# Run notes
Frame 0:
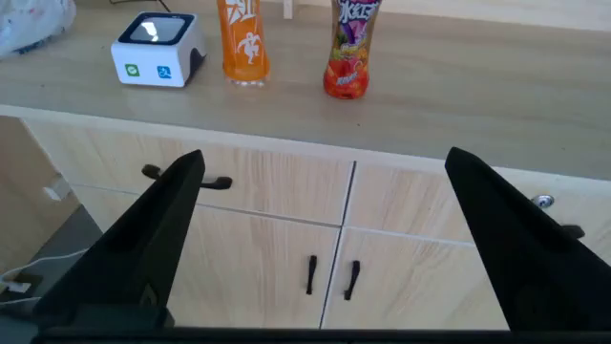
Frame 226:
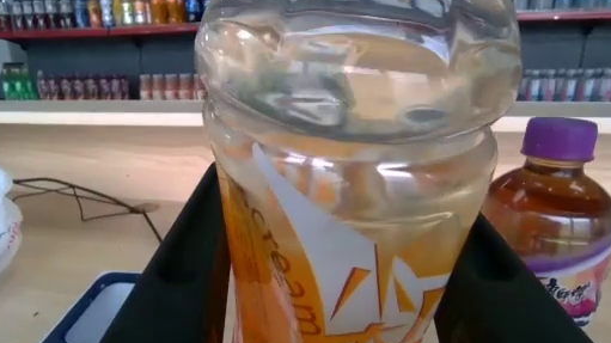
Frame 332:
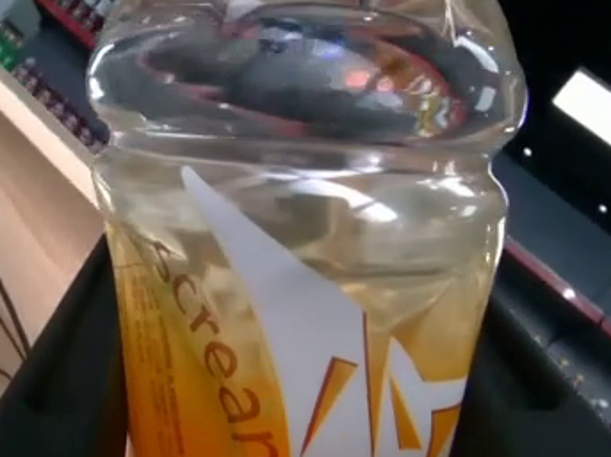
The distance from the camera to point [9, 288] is fifty-three centimetres.
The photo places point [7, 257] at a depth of fifty-four centimetres.
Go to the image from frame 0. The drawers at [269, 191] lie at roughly forty-four centimetres from the camera.
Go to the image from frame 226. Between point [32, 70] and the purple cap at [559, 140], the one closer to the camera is the purple cap at [559, 140].
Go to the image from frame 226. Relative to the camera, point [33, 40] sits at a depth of two hundred ten centimetres.
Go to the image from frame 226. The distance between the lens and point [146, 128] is sixty-four centimetres.
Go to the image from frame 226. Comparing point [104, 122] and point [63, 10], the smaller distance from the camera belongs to point [104, 122].
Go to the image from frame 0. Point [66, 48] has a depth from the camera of fifty-three centimetres.
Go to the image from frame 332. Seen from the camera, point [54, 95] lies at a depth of two hundred three centimetres.
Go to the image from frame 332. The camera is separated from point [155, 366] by eight centimetres.
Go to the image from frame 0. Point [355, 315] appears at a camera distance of seventy-four centimetres.
